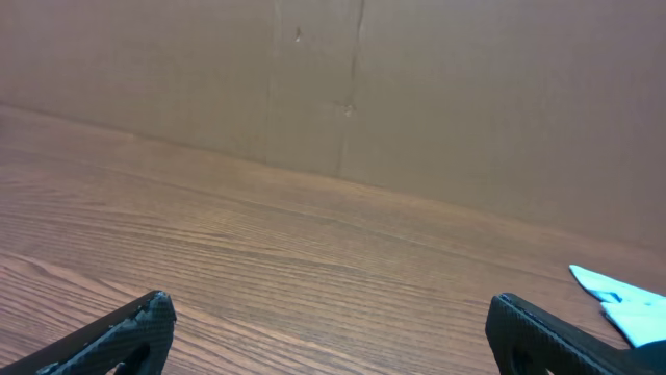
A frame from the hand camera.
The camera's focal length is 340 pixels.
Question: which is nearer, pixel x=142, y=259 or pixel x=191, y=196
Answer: pixel x=142, y=259

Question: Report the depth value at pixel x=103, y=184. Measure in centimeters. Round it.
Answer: 51cm

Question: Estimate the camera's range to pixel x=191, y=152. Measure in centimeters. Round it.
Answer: 67cm

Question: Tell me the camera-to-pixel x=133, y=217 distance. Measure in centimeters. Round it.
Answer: 44cm

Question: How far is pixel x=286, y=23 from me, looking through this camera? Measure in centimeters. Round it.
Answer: 56cm

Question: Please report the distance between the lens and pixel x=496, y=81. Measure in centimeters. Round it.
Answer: 52cm

